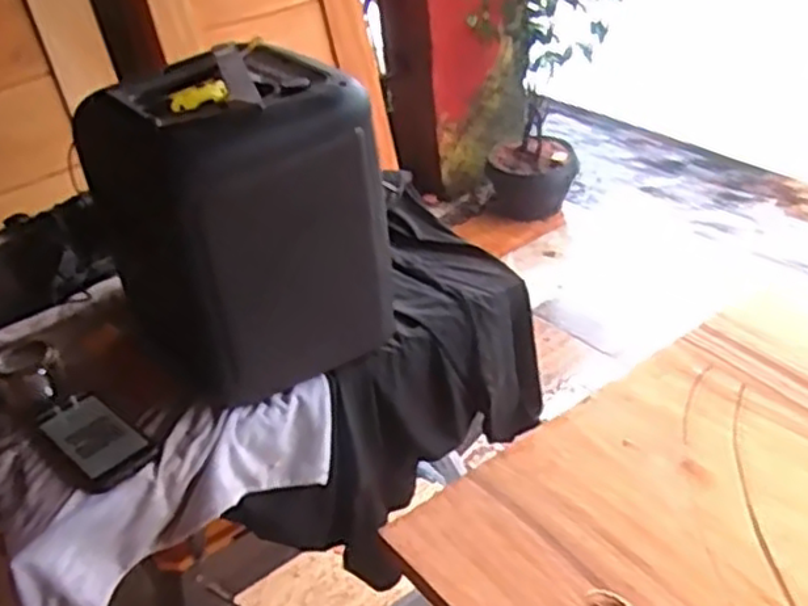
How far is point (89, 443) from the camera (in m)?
0.899
